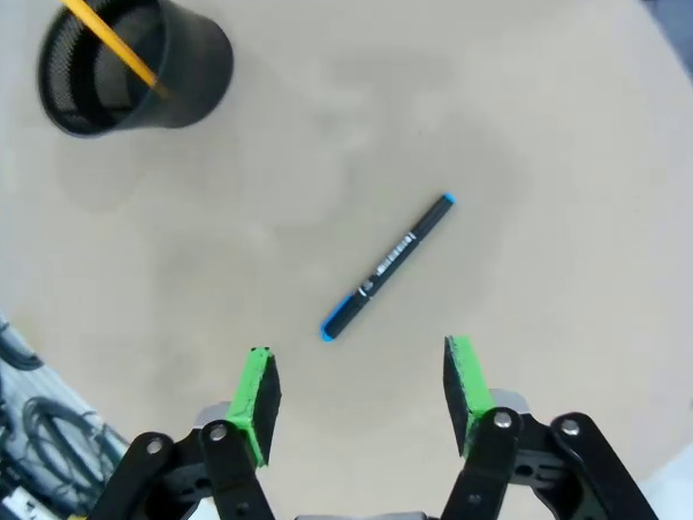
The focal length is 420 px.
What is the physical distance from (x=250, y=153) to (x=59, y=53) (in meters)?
0.138

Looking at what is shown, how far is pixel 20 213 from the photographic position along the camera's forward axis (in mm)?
278

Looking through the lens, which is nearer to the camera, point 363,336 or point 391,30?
point 391,30

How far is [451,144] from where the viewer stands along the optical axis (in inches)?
9.96

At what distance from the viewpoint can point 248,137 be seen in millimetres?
257

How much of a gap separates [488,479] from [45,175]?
350 mm

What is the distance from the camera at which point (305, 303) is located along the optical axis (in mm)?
291

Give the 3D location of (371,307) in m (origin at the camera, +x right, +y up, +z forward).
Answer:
(0.017, -0.033, 0.290)

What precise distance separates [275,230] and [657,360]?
1.149ft

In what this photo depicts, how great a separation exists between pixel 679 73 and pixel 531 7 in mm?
135

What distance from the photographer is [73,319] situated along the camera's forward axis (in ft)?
1.005

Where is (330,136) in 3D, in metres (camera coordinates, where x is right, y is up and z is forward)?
(-0.010, 0.078, 0.255)

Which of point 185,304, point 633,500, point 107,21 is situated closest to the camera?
point 633,500

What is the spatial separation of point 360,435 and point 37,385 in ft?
1.776

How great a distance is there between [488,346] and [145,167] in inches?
11.07

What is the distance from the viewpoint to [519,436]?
0.086 m

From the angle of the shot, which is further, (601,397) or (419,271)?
(601,397)

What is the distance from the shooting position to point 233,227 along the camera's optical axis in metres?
0.276

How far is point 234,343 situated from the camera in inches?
11.96

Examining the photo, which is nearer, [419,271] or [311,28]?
[311,28]

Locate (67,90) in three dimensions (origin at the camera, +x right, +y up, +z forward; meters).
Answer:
(-0.151, 0.092, 0.176)

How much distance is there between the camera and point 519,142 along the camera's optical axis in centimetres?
25.0

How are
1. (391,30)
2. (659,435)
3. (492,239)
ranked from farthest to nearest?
(659,435)
(492,239)
(391,30)
